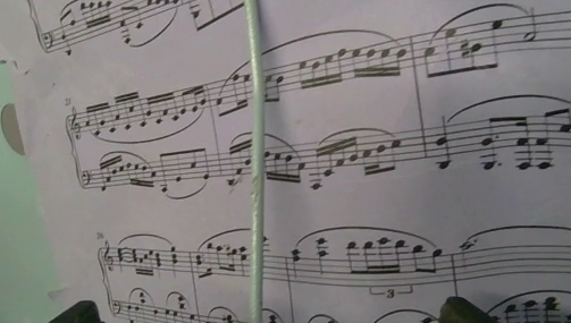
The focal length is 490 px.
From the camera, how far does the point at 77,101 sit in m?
0.16

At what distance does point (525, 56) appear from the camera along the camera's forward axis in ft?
0.30

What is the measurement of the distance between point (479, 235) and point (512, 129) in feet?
0.08

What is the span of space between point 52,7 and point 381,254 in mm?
123

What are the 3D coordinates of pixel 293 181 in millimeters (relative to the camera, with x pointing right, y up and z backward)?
(2, -5, -123)

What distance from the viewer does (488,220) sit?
0.10 metres

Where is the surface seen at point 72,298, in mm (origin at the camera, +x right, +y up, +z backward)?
(-85, -55, -190)

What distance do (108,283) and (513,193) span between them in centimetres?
13.9

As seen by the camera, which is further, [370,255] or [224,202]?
[224,202]

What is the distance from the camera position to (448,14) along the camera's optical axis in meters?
0.10

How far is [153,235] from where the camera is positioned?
156mm

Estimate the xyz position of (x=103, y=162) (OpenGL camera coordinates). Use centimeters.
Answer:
(-6.0, 0.0, -15.9)

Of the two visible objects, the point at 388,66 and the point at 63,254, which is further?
the point at 63,254

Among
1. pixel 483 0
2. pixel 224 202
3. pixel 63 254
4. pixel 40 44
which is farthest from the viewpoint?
pixel 63 254

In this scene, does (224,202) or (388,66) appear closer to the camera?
(388,66)

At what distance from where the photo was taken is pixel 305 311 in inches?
5.06

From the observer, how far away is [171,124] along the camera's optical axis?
139 millimetres

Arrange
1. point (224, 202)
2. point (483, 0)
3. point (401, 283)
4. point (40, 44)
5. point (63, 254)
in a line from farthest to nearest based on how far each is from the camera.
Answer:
point (63, 254) → point (40, 44) → point (224, 202) → point (401, 283) → point (483, 0)

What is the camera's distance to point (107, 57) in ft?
0.47

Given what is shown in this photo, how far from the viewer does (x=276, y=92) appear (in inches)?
4.66

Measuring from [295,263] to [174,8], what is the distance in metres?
0.07

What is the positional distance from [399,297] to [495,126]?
0.146 ft

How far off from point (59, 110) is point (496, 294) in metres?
0.14
